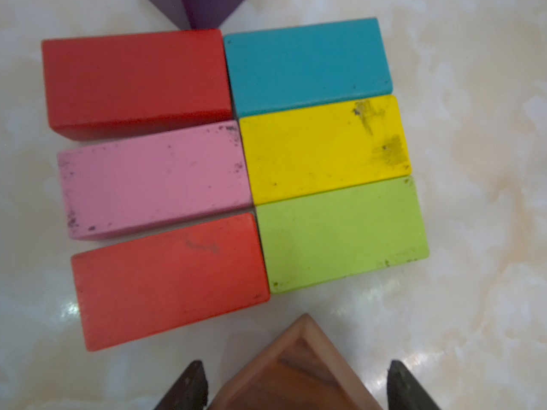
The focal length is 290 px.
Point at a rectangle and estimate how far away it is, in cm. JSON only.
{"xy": [337, 234], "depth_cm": 10.2}
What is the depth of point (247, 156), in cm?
10.0
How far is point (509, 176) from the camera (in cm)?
12.9
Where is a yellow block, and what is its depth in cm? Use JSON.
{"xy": [320, 148], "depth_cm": 10.3}
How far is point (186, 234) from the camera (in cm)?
9.6
